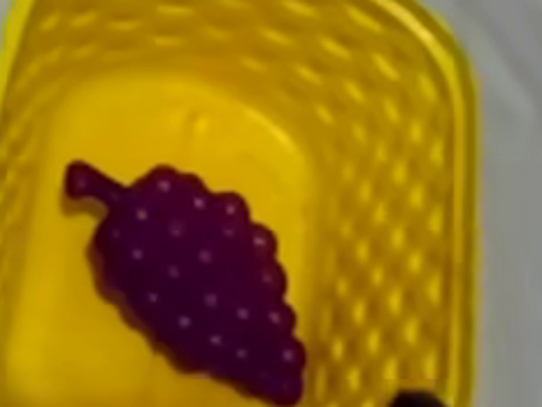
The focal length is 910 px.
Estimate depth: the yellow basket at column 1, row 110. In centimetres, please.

29.1 cm

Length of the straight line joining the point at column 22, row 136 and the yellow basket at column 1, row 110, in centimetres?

5.1 cm

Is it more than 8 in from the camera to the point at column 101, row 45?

yes

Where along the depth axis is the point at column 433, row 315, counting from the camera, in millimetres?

329 mm

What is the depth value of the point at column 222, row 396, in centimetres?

36.6 cm

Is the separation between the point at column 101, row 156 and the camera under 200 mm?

no

